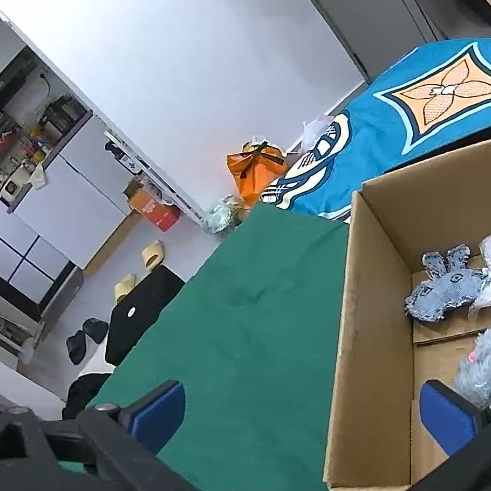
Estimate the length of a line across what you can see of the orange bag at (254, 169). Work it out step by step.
Real size ≈ 18.7 cm
Opposite edges: (236, 182), (281, 152)
Size in pixels = √((281 - 236)² + (182 - 152)²) = 54 px
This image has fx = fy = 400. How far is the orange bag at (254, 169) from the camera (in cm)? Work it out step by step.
Depth = focal length × real size / size in pixels = 400 × 18.7 / 54 = 138.5 cm
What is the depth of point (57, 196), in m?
2.118
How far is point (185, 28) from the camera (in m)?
1.153
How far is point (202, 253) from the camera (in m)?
1.596
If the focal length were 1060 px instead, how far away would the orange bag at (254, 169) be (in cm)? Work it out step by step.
Depth = focal length × real size / size in pixels = 1060 × 18.7 / 54 = 367.1 cm
